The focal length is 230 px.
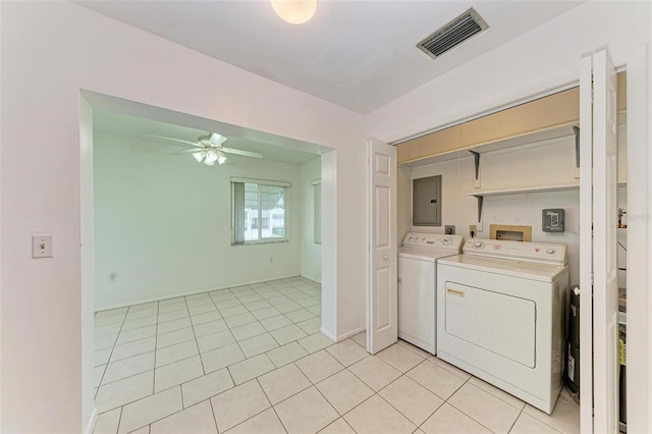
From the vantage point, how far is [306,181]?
520 cm

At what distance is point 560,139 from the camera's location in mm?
2076

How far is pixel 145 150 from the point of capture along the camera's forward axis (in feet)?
12.2

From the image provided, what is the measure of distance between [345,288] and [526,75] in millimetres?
2343

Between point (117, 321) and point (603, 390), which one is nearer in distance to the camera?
point (603, 390)

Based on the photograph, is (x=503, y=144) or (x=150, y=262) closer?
(x=503, y=144)

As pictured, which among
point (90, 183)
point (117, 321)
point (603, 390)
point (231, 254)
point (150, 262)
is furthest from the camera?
point (231, 254)

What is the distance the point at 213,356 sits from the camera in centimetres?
229

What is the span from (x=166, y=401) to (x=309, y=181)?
407 cm

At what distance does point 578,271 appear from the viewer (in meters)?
2.06

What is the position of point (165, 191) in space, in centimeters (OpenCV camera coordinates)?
(-269, -43, 391)

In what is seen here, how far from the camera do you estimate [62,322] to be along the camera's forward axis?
1288 millimetres

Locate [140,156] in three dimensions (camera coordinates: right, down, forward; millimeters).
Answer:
(-2946, -961, 3705)

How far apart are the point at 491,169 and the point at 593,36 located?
1.30m

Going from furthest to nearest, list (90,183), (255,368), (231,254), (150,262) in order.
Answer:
(231,254) > (150,262) > (255,368) > (90,183)

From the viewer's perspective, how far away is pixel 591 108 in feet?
3.57

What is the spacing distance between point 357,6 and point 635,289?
7.10 ft

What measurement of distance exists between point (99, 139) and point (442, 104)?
4564 mm

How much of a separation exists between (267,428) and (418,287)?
169 centimetres

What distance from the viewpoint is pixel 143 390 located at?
1.83 metres

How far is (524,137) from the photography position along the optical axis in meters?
2.05

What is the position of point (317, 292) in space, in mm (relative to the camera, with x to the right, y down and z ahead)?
(-156, 1369, 4219)

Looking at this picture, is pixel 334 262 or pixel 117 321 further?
pixel 117 321
